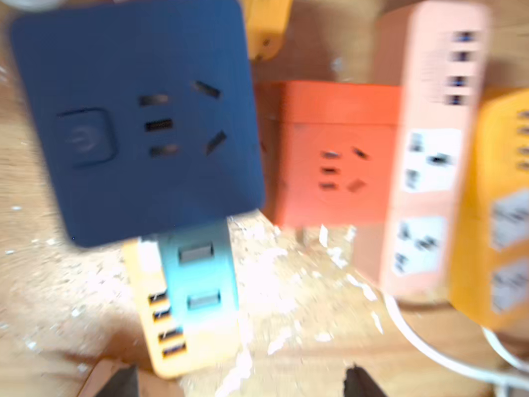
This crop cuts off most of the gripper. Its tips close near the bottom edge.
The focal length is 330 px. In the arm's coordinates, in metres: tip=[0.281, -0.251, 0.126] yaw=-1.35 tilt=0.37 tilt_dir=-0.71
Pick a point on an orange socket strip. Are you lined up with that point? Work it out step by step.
Orange socket strip: at (328, 125)
Where the gripper would land: (209, 312)
Offset right in the image ≈ 0.060 m
Offset up in the image ≈ 0.063 m
Image right, in the arm's axes = (cos(yaw), sin(yaw)) = (cos(-1.35), sin(-1.35)) = (0.219, -0.976)
Image up, in the arm's axes = (-sin(yaw), cos(yaw)) = (0.976, 0.219)
Move = offset right * image right + offset up * image up = 0.060 * (0.219, -0.976) + 0.063 * (0.976, 0.219) = (0.075, -0.045) m
Goal = tip + move = (0.281, -0.251) + (0.075, -0.045) = (0.356, -0.296) m
Distance to move = sqrt(0.075^2 + (-0.045)^2) = 0.087 m
Lined up (within 0.02 m)? 0.087 >= 0.02, so no
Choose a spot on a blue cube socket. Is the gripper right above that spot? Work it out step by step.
Blue cube socket: at (137, 72)
Where the gripper would land: (209, 312)
Offset right in the image ≈ -0.021 m
Offset up in the image ≈ 0.080 m
Image right, in the arm's axes = (cos(yaw), sin(yaw)) = (cos(-1.35), sin(-1.35)) = (0.219, -0.976)
Image up, in the arm's axes = (-sin(yaw), cos(yaw)) = (0.976, 0.219)
Move = offset right * image right + offset up * image up = -0.021 * (0.219, -0.976) + 0.080 * (0.976, 0.219) = (0.073, 0.038) m
Goal = tip + move = (0.281, -0.251) + (0.073, 0.038) = (0.354, -0.213) m
Distance to move = sqrt(0.073^2 + 0.038^2) = 0.082 m
Lined up (within 0.02 m)? 0.082 >= 0.02, so no
